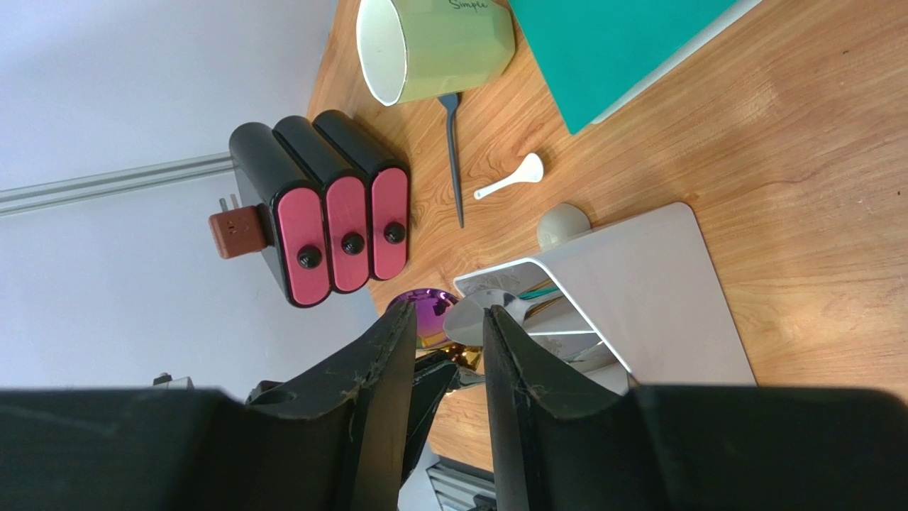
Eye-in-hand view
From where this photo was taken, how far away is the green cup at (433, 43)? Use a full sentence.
The depth of the green cup at (433, 43) is 32.4 centimeters.
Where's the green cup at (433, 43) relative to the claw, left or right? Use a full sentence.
The green cup at (433, 43) is positioned to the gripper's left.
